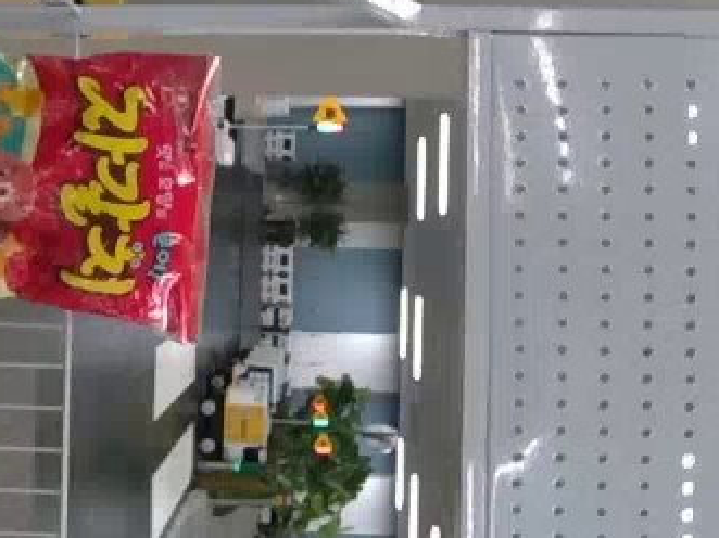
Q1. depth of the point at <513, 152>
A1. 53 cm

Q2. How far is the point at <463, 222> from me, looking through this camera?
A2. 54 cm

Q3. Is the point at <559, 387> more distant from the camera than 100 cm? Reply YES or NO.
A3. NO

Q4. Measure the straight-line distance from the point at <476, 510> to the point at <583, 330>.
A4. 13 cm

Q5. Give me the depth of the point at <496, 44>.
A5. 53 cm

Q6. If I'm looking through this camera, how far away is the point at <476, 510>?
A6. 54 cm

Q7. What distance is the point at <489, 324> from the camera at?
A7. 53 cm

